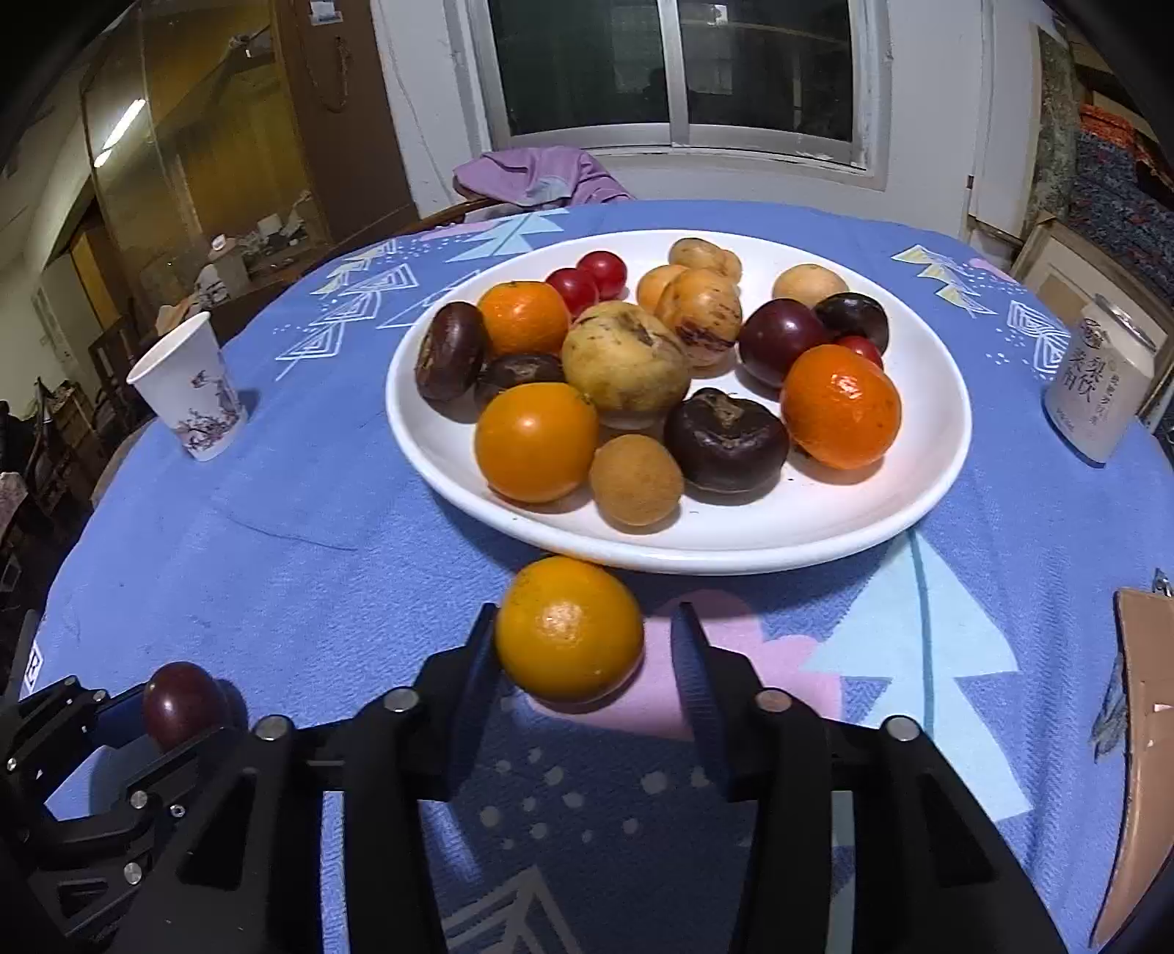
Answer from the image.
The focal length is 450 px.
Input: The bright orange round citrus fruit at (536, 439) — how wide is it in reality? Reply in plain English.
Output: The bright orange round citrus fruit at (536, 439): about 1.4 in.
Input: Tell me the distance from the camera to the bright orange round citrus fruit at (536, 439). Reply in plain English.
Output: 5.0 in.
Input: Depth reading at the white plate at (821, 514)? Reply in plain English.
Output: I'd estimate 5.3 in.
